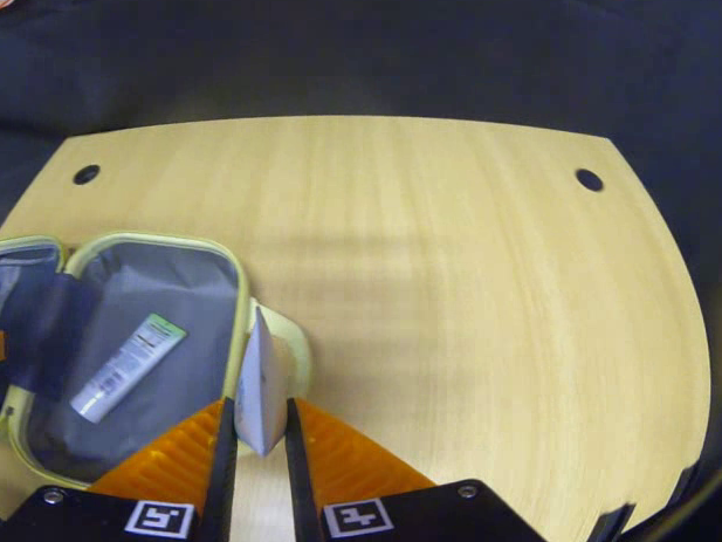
Operator: How far is the surface at (186, 368) away from the pale wooden table at (438, 282)?
A: 29.5 cm
B: 17.2 cm
Robot: A
Operator: Q: distance between the surface at (239, 129) and the surface at (158, 355)?
A: 46.6 cm
B: 27.9 cm
C: 16.7 cm
D: 10.0 cm
Robot: A
Operator: Taking depth into account, what's the distance between the surface at (517, 292) and the surface at (133, 437)?
A: 45.5 cm
B: 30.4 cm
Robot: A
Operator: For the log: distance between the surface at (551, 81) and the surface at (88, 283)?
A: 386.9 cm
B: 222.5 cm
C: 128.0 cm
D: 73.6 cm
Robot: D
Operator: Depth reading at the pale wooden table at (438, 282)?
A: 131.1 cm
B: 76.0 cm
C: 44.0 cm
D: 25.5 cm
Robot: C
Operator: I'm trying to tell which is farther from the camera, the surface at (551, 81) or the surface at (158, 355).
A: the surface at (551, 81)
B: the surface at (158, 355)
Robot: A
Operator: Need the closer of the surface at (517, 292) and the surface at (239, 129) to the camera.
A: the surface at (517, 292)
B: the surface at (239, 129)
Robot: A
Operator: Guess how far the surface at (88, 283) is from the lens.
A: 23.8 cm
B: 15.9 cm
C: 35.4 cm
Robot: C
